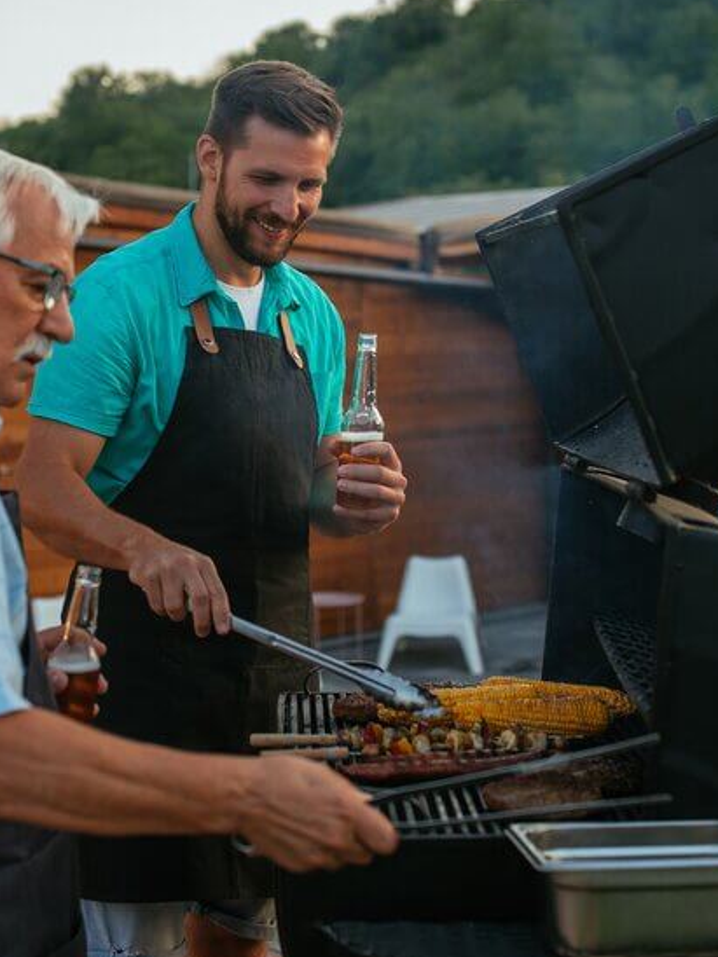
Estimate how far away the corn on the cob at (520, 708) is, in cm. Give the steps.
Opposite edges: (430, 691), (632, 714)
True size ≈ 30.3 cm
Size in the image = sqrt((632 - 430)^2 + (714 - 691)^2) = 203 px
Focal length ≈ 1610 px
Depth = focal length * true size / size in the image = 1610 * 30.3 / 203 = 240.3 cm
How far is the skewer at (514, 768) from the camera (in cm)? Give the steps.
Opposite edges: (370, 797), (658, 739)
True size ≈ 37.5 cm
Size in the image = sqrt((658 - 370)^2 + (797 - 739)^2) = 294 px
Depth = focal length * true size / size in the image = 1610 * 37.5 / 294 = 205.4 cm
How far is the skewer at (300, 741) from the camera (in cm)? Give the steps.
Opposite edges: (250, 740), (339, 740)
True size ≈ 13.2 cm
Size in the image = 339 - 250 = 89 px
Depth = focal length * true size / size in the image = 1610 * 13.2 / 89 = 238.8 cm
